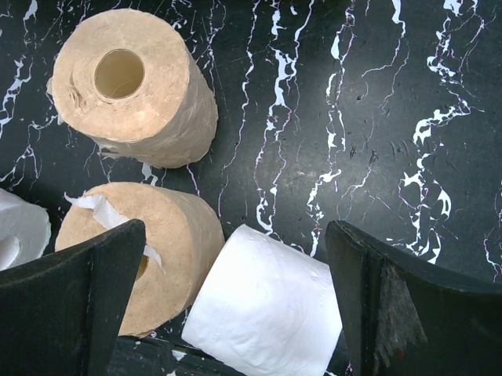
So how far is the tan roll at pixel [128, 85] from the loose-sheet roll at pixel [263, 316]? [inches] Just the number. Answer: 8.6
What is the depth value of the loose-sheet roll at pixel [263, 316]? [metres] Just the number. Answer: 0.211
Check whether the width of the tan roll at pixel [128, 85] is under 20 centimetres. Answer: yes
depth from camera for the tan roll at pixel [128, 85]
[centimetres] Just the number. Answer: 26.5
